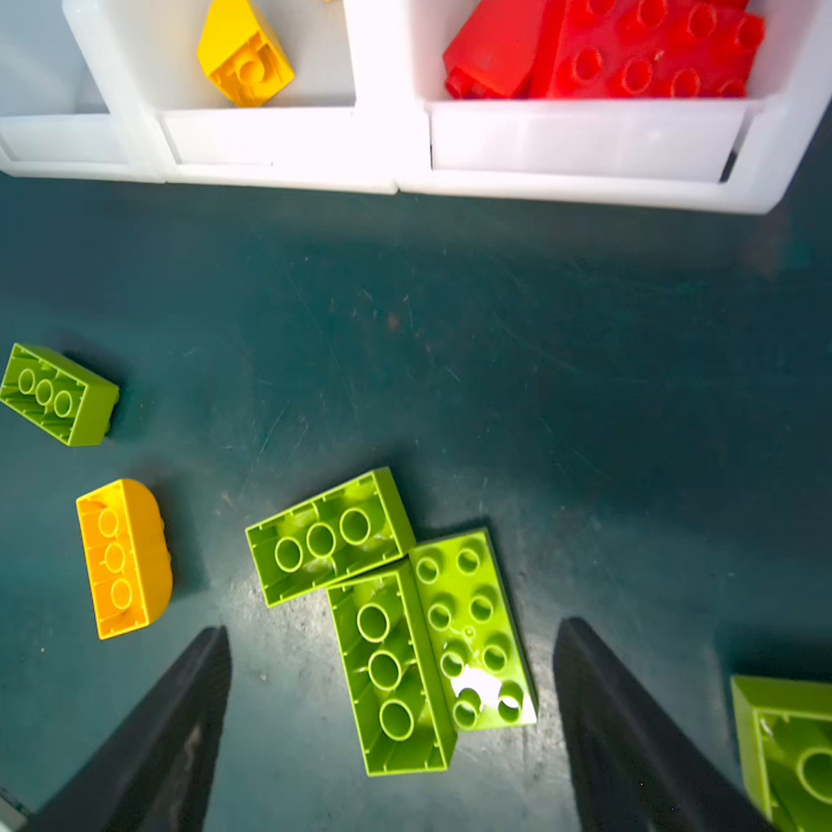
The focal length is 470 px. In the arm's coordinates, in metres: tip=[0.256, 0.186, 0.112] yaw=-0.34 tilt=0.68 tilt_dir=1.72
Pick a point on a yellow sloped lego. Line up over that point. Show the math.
Yellow sloped lego: pixel (129, 567)
Where the gripper would land: (454, 552)
Gap right in the picture ≈ -0.156 m
Gap up in the picture ≈ -0.015 m
Picture right, in the arm's axes = (cos(yaw), sin(yaw)) = (cos(-0.34), sin(-0.34)) = (0.943, -0.333)
Picture up, in the arm's axes = (-sin(yaw), cos(yaw)) = (0.333, 0.943)
Move = gap right × picture right + gap up × picture up = -0.156 × (0.943, -0.333) + (-0.015) × (0.333, 0.943) = (-0.152, 0.038) m
Goal = tip + move = (0.256, 0.186) + (-0.152, 0.038) = (0.104, 0.224) m
Distance to move = √((-0.152)² + 0.038²) = 0.157 m
Lined up already (within 0.02 m)? 0.157 ≥ 0.02, so no
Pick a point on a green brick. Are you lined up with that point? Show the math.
Green brick: pixel (50, 391)
Where the gripper would land: (454, 552)
Gap right in the picture ≈ -0.221 m
Gap up in the picture ≈ 0.068 m
Picture right, in the arm's axes = (cos(yaw), sin(yaw)) = (cos(-0.34), sin(-0.34)) = (0.943, -0.333)
Picture up, in the arm's axes = (-sin(yaw), cos(yaw)) = (0.333, 0.943)
Move = gap right × picture right + gap up × picture up = -0.221 × (0.943, -0.333) + 0.068 × (0.333, 0.943) = (-0.186, 0.138) m
Goal = tip + move = (0.256, 0.186) + (-0.186, 0.138) = (0.070, 0.324) m
Distance to move = √((-0.186)² + 0.138²) = 0.232 m
Lined up (within 0.02 m)? 0.232 ≥ 0.02, so no
